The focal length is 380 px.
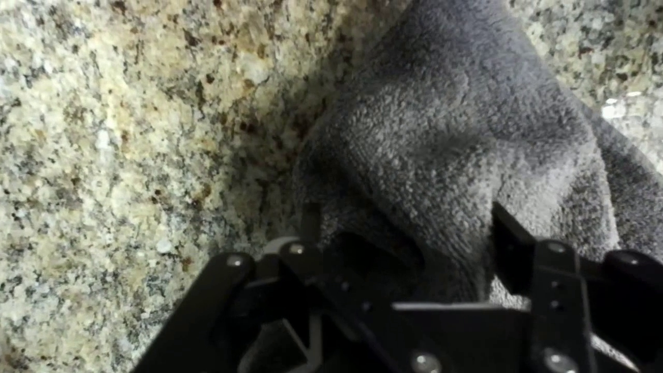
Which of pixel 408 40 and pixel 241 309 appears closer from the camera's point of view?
pixel 241 309

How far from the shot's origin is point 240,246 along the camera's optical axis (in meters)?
0.243

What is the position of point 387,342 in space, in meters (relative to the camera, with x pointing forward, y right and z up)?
(0.074, 0.010, -0.030)

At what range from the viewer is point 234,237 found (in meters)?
0.242

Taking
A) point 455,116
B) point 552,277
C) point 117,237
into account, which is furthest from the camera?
point 117,237

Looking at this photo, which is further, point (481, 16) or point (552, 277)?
point (481, 16)

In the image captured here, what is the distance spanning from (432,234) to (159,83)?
18.2cm

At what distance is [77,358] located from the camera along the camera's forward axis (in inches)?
10.15

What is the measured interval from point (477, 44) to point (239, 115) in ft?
0.446

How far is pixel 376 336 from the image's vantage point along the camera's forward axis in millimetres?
76

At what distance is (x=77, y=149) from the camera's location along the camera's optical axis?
23.2 cm

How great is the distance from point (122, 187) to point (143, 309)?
82mm

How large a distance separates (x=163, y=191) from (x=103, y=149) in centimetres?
4.4

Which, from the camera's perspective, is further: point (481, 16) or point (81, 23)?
point (81, 23)

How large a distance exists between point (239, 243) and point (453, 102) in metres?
0.156

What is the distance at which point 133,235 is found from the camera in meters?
0.242

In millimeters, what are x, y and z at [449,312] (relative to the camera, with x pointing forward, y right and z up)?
(96, 29, -31)

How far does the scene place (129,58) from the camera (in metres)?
0.223

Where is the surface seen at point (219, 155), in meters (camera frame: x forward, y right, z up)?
(0.233, -0.070, 0.020)

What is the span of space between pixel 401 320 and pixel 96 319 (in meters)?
0.250

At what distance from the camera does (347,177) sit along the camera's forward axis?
0.156 meters

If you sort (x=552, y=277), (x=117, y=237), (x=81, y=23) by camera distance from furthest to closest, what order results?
(x=117, y=237), (x=81, y=23), (x=552, y=277)

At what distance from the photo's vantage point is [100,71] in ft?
0.736
